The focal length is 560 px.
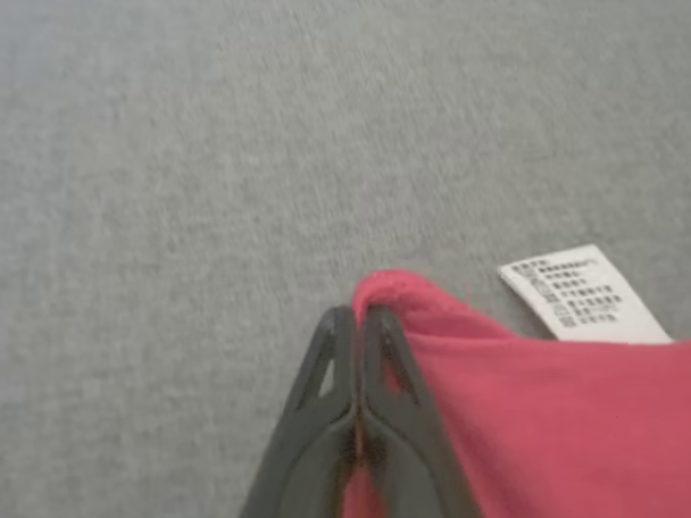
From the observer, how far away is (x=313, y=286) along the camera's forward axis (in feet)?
0.398

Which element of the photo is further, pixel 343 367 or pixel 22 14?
pixel 22 14

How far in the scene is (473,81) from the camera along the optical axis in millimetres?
163

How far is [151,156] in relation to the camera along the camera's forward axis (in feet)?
0.467

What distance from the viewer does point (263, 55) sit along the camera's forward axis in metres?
0.168

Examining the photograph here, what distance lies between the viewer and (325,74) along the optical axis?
163mm

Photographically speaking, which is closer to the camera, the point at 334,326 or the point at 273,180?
the point at 334,326

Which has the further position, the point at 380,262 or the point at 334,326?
the point at 380,262

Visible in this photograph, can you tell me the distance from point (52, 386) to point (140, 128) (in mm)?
72

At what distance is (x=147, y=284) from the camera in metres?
0.121

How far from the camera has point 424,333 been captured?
0.378 ft

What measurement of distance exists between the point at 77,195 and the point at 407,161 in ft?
0.266

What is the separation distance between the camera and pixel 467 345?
11.3cm

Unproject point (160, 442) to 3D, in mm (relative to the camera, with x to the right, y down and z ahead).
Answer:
(-34, 34, 103)

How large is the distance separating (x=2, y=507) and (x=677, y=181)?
166mm

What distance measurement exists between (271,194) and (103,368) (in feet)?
0.178

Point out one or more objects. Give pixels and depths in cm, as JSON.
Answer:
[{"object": "white care label", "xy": [583, 297], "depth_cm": 11.9}]

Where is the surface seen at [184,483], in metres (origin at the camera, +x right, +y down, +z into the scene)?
(-0.029, 0.040, 0.099)
